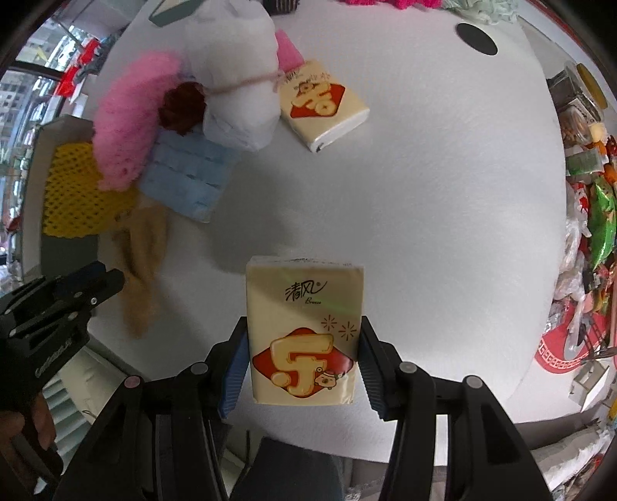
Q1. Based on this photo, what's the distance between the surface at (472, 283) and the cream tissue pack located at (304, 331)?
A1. around 153 mm

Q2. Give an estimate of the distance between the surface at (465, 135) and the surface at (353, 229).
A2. around 133 mm

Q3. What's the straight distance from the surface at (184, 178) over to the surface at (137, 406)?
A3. around 200 mm

